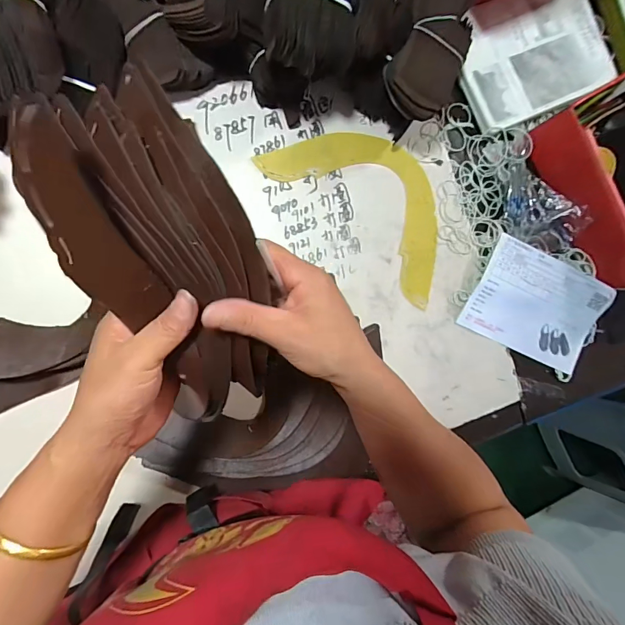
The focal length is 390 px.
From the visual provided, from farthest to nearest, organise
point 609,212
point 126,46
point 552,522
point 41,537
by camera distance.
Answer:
point 552,522
point 609,212
point 126,46
point 41,537

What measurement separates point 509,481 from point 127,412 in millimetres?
1660

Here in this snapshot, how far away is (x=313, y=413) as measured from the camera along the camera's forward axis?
1.740 ft

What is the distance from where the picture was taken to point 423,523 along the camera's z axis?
330mm

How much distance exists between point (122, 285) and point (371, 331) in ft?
1.233

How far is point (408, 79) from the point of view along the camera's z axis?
1.521 feet

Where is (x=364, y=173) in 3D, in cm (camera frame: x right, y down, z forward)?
(7.5, -19.9, 56.1)

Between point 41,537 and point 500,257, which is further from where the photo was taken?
point 500,257

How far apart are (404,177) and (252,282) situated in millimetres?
395

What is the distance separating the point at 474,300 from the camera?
57.7 centimetres

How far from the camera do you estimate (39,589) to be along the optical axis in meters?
0.243

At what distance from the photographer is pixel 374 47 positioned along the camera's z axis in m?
0.487

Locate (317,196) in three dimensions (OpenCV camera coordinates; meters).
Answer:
(0.007, -0.165, 0.556)

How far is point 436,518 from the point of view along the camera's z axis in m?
0.322

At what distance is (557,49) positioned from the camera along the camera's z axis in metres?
0.604

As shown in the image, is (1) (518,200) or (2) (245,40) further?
(1) (518,200)

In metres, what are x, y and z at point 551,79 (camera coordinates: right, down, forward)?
(0.366, -0.357, 0.598)

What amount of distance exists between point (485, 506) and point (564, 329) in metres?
0.388

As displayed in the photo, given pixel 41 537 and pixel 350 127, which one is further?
pixel 350 127

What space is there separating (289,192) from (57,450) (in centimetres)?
41.9

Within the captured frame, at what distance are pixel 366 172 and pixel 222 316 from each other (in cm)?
40.0

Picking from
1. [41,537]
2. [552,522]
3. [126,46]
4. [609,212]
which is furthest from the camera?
[552,522]

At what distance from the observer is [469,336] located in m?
0.578
